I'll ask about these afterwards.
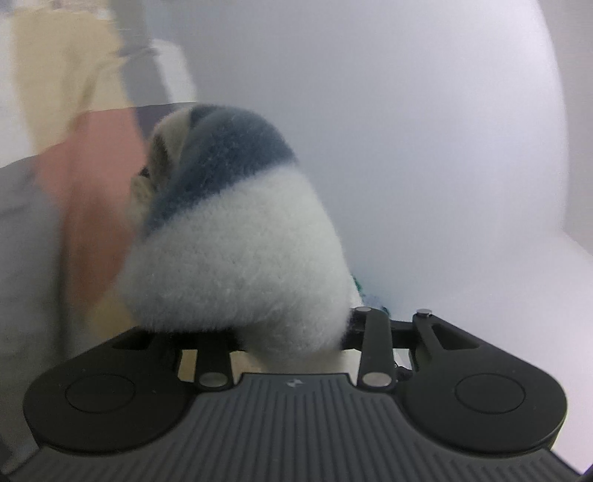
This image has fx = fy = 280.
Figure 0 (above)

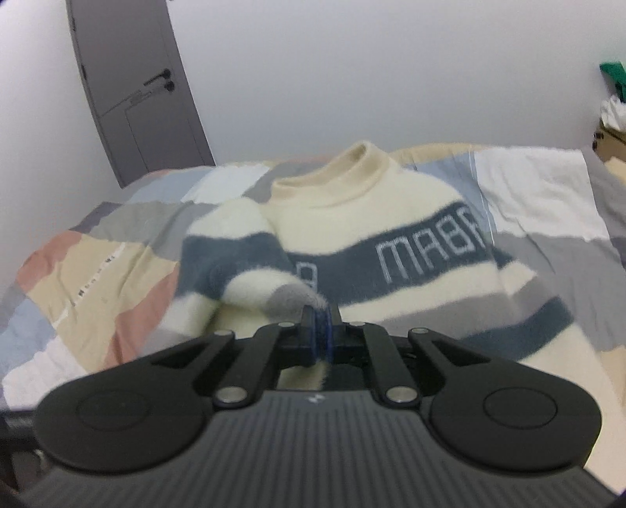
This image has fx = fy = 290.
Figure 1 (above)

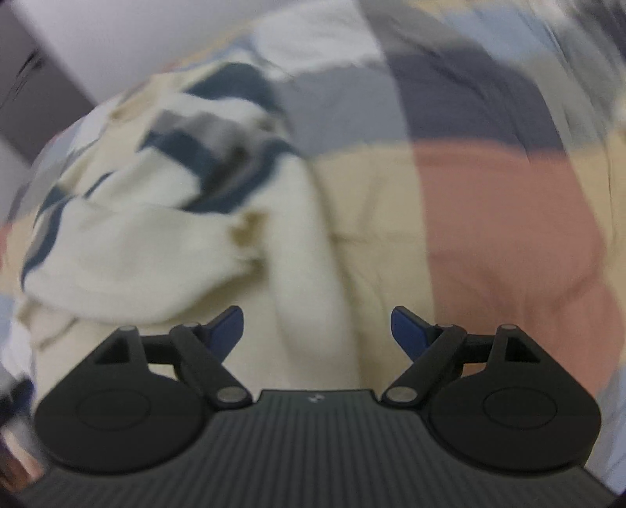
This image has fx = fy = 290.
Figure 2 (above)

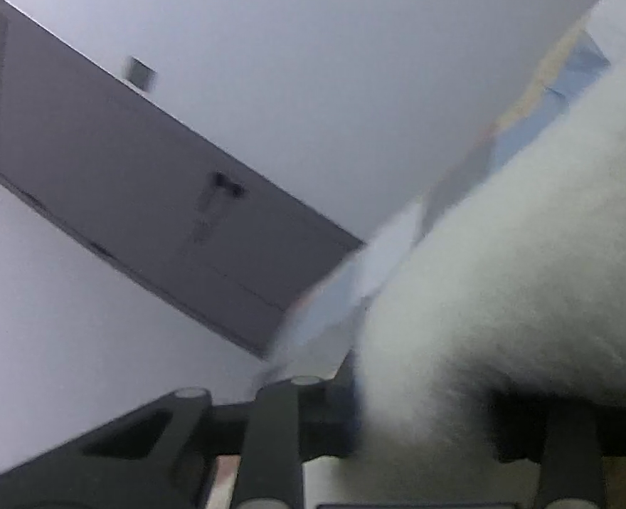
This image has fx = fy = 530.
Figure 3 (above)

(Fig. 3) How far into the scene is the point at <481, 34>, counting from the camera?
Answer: ~1188 mm
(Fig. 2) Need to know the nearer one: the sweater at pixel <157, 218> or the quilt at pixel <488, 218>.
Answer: The quilt
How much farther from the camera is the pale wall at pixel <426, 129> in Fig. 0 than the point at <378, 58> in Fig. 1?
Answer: 259 mm
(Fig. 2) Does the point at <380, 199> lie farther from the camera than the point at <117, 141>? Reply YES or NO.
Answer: NO
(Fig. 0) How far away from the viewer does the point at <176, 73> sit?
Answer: ~525 mm
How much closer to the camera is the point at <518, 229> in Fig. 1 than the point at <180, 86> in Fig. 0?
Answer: 215 mm
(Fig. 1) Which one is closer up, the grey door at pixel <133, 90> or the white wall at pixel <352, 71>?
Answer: The white wall
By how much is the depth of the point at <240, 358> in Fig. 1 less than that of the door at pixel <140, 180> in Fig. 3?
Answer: 1898 mm
